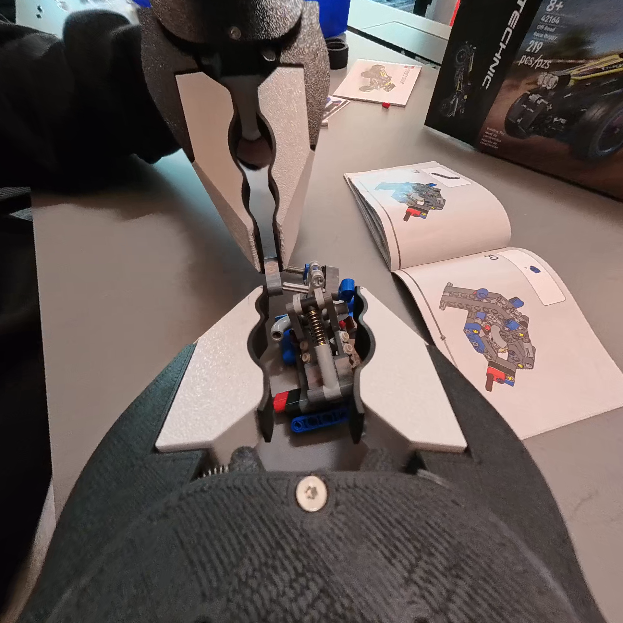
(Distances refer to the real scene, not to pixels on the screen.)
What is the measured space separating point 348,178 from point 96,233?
9.87 inches

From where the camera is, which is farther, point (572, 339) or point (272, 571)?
point (572, 339)

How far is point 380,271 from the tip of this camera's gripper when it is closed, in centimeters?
8.6

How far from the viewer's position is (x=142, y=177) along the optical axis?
28.9 cm

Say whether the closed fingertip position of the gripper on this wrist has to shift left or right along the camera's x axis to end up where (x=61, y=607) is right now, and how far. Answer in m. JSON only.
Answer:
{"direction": "left", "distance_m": 0.036}

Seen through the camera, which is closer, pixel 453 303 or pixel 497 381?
pixel 497 381

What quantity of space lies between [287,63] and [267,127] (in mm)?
34

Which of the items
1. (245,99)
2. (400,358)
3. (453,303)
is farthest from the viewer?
(453,303)

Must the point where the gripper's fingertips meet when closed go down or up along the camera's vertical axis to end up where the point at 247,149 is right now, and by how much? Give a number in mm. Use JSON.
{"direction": "up", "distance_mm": 102}

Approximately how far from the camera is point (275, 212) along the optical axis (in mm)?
138

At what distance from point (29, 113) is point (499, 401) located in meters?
0.431

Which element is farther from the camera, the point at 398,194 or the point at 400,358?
the point at 398,194

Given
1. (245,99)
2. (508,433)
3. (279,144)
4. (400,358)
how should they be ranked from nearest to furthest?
(508,433)
(400,358)
(279,144)
(245,99)

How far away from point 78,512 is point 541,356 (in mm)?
227

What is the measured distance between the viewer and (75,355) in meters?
0.183

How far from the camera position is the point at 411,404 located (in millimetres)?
71

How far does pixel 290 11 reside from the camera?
0.129 metres

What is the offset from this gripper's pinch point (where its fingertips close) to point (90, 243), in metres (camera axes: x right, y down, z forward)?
(-0.202, -0.048, 0.086)

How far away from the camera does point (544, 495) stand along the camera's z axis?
0.053 meters

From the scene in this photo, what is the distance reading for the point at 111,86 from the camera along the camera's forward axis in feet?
0.695

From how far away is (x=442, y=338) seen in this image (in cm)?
17.5

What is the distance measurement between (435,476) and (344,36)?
73.3 cm

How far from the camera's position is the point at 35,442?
185 millimetres

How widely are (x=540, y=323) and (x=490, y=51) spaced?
10.21 inches

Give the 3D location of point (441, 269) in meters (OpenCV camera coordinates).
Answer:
(0.099, -0.032, 0.200)

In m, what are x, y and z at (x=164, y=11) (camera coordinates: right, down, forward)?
(-0.069, -0.141, 0.123)

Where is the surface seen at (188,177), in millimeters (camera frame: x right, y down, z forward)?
(-135, -147, 287)
